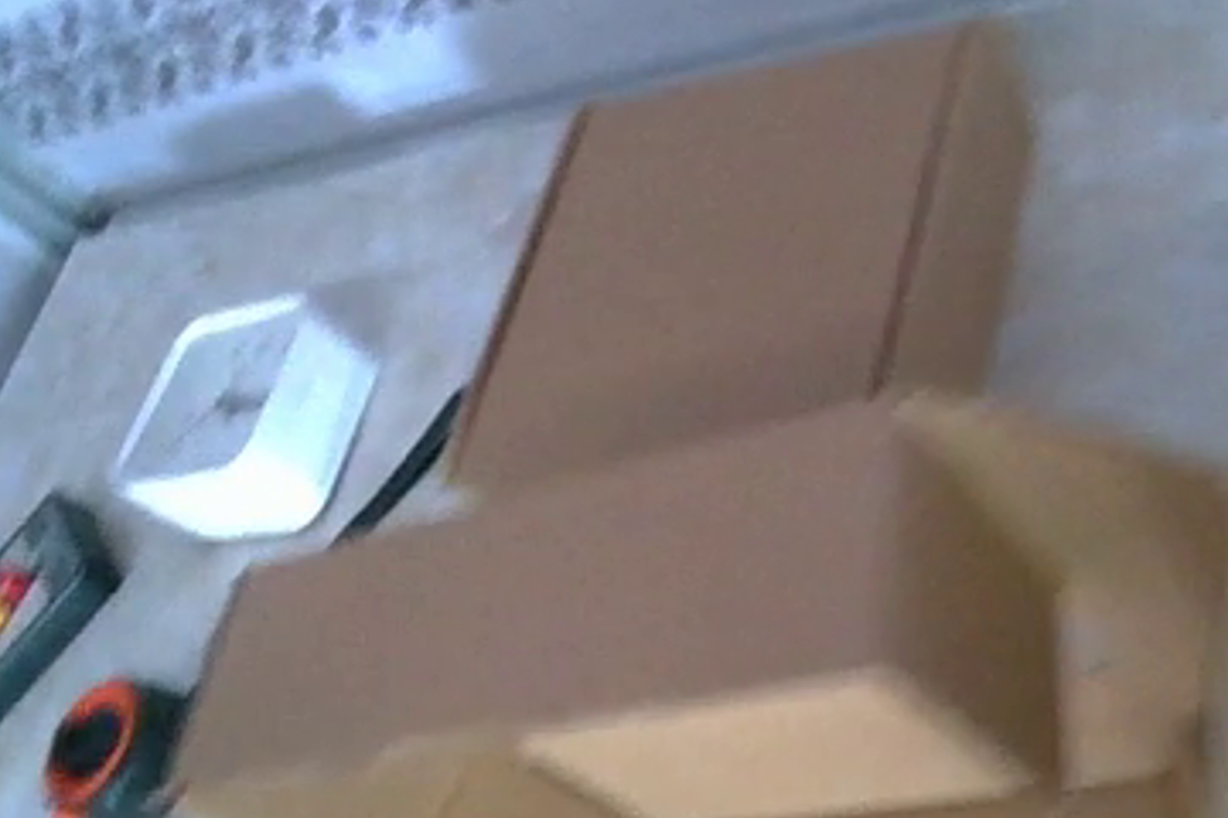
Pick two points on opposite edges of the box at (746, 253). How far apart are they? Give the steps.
True size ≈ 16.5 cm
Edges: (507, 304), (1021, 196)
Size in the image = √((1021 − 507)² + (304 − 196)²) = 525 px
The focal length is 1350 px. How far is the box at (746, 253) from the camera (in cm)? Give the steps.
Depth = focal length × true size / size in the image = 1350 × 16.5 / 525 = 42.4 cm
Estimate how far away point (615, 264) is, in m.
0.417
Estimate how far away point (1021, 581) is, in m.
0.226
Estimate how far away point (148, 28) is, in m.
0.633
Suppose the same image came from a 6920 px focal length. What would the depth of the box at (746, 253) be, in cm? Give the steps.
Depth = focal length × true size / size in the image = 6920 × 16.5 / 525 = 217.5 cm
